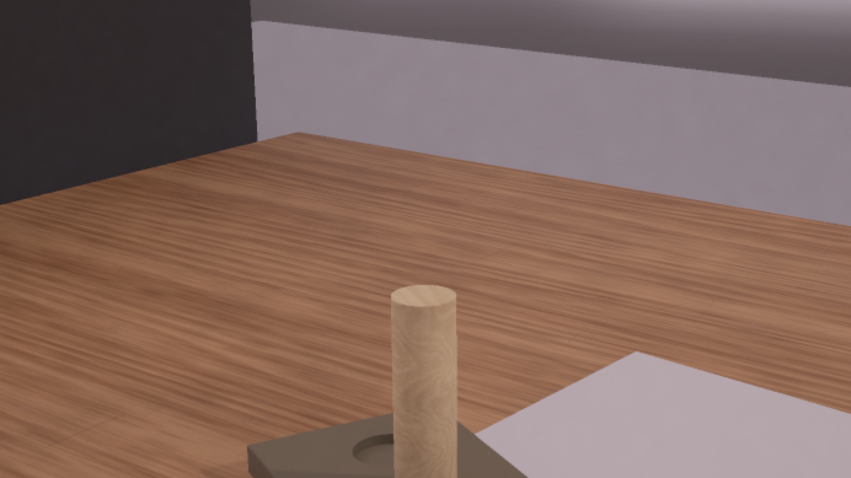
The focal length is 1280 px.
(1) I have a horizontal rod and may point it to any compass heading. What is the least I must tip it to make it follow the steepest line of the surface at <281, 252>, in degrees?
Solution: 0
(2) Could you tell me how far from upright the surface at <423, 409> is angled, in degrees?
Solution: 0
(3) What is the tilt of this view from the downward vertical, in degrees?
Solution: 73
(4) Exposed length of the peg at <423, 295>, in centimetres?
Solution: 7.0
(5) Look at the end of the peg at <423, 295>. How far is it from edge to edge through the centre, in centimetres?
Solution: 2.1
